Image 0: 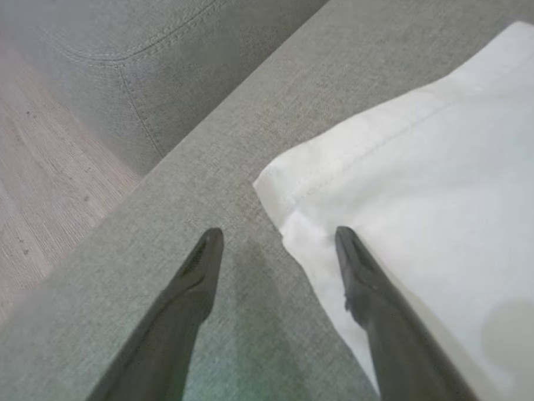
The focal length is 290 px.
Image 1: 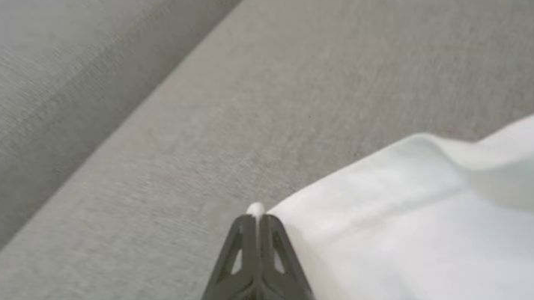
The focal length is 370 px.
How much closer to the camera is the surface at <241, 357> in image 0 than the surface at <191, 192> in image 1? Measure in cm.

7.0 cm

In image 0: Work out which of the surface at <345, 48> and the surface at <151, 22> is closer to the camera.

the surface at <345, 48>

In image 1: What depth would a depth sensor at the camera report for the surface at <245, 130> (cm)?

approximately 18.8 cm

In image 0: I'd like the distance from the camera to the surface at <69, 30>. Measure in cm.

approximately 25.1 cm

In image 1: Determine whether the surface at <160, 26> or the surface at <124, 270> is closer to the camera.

the surface at <124, 270>

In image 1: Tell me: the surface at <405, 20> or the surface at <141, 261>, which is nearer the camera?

the surface at <141, 261>

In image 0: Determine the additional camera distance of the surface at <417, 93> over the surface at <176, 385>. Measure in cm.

approximately 5.8 cm

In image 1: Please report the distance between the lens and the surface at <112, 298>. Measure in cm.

approximately 13.4 cm

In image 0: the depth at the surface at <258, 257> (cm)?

approximately 10.9 cm

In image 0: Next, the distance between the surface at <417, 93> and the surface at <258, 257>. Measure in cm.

approximately 9.6 cm

